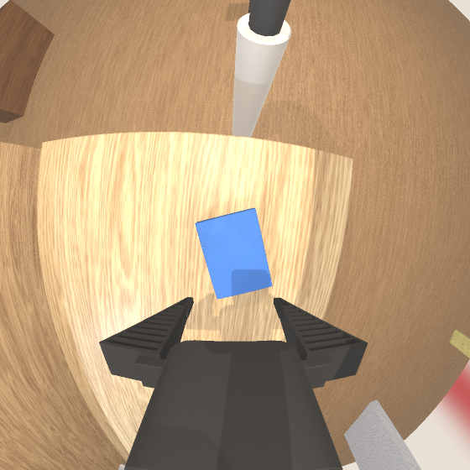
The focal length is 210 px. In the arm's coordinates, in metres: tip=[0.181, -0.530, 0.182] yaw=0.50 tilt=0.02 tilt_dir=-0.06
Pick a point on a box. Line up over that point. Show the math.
Box: pixel (234, 253)
Spot straight below the gripper: (231, 256)
Gap right in the image: about 0.004 m
Gap up in the image: about 0.005 m
Image right, in the arm's axes = (cos(yaw), sin(yaw)) = (cos(0.50), sin(0.50)) = (0.878, 0.479)
Image up, in the arm's axes = (-sin(yaw), cos(yaw)) = (-0.479, 0.878)
Move = gap right * image right + gap up * image up = 0.004 * (0.878, 0.479) + 0.005 * (-0.479, 0.878) = (0.001, 0.006) m
Target = tip + move = (0.181, -0.530) + (0.001, 0.006) = (0.182, -0.524) m
Length of the move = sqrt(0.001^2 + 0.006^2) = 0.006 m
Already lined up (within 0.02 m)? 0.006 < 0.02, so yes
